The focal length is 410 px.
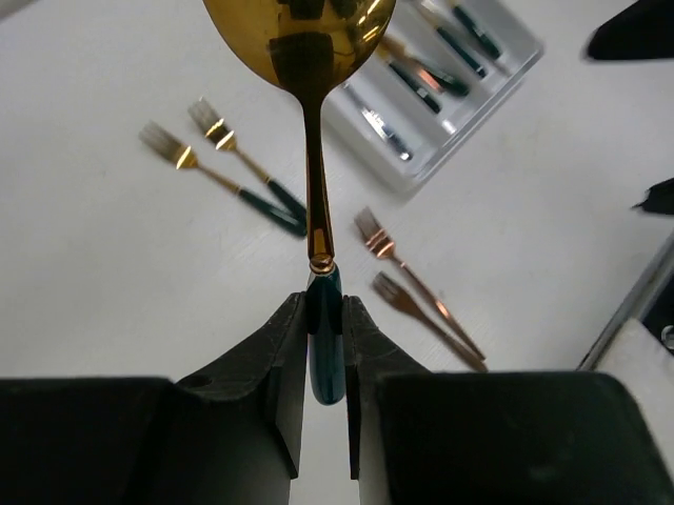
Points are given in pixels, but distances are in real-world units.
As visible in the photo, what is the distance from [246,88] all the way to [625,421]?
476 millimetres

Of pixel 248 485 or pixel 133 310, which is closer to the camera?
pixel 248 485

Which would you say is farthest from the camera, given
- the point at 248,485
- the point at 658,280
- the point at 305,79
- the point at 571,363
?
the point at 658,280

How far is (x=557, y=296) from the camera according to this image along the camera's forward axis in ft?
1.618

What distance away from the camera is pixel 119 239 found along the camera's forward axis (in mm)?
395

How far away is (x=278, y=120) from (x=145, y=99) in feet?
0.448

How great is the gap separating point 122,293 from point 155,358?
0.069 metres

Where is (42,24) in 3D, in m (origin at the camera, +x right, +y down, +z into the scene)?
(-0.299, -0.235, 0.410)

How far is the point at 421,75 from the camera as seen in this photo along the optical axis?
49.0 centimetres

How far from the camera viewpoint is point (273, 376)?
0.078 m

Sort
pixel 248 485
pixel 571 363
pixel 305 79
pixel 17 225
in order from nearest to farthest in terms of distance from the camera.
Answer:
pixel 248 485
pixel 305 79
pixel 17 225
pixel 571 363

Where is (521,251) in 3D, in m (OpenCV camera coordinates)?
(0.218, -0.008, 0.492)

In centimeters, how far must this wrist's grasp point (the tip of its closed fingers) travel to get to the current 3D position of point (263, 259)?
28.3

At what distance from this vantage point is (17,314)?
14.41 inches

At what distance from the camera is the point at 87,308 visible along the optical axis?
0.379 m

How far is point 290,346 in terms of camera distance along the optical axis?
0.320ft

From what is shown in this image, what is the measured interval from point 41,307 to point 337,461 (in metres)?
0.314

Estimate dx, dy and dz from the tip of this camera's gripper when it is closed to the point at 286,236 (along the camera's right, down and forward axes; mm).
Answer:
(-50, -39, 282)

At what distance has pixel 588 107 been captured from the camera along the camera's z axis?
55.1 centimetres

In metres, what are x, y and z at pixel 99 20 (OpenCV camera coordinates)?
(-0.250, -0.247, 0.423)

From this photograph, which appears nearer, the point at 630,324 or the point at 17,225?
the point at 17,225

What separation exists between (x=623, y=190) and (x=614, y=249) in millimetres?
85

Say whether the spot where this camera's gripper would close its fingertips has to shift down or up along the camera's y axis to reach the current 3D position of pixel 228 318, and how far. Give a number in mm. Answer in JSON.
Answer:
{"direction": "down", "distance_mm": 43}

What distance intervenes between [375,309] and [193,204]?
0.217 meters

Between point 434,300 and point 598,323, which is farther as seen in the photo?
point 598,323

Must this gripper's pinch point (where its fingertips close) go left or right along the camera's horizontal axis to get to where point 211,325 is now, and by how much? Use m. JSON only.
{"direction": "left", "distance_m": 0.120}

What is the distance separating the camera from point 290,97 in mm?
457
